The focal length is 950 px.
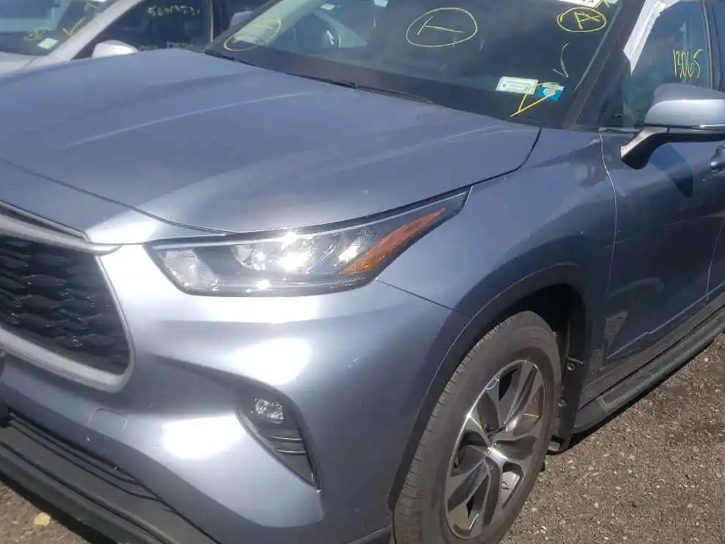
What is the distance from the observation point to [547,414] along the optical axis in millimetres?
3132

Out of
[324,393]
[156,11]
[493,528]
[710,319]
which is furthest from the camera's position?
[156,11]

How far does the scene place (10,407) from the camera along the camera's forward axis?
2.47m

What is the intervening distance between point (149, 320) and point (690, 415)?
299 centimetres

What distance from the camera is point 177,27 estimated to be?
601 centimetres

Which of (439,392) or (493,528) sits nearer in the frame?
(439,392)

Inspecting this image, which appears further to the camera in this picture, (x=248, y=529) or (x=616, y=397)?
(x=616, y=397)

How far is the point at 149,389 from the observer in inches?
88.2

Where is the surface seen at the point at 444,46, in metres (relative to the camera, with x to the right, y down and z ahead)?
(0.30, -0.83, 3.50)

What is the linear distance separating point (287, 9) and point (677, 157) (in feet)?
5.73

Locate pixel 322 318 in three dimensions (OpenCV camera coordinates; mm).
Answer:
(-94, 110, 2242)

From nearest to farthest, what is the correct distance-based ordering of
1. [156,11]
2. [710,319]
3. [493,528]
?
[493,528] < [710,319] < [156,11]

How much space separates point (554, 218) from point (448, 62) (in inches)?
36.1

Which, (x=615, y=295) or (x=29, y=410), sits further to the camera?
(x=615, y=295)

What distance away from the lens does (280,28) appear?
155 inches

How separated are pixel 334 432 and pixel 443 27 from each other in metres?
1.88

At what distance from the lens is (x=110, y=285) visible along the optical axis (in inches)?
87.9

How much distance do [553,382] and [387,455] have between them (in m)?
0.89

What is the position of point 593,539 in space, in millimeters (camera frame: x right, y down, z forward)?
(797, 923, 3304)

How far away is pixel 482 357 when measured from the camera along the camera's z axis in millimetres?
2632

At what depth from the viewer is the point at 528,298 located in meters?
2.85

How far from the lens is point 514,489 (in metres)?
3.10

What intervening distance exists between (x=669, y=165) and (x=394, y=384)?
1.61 m
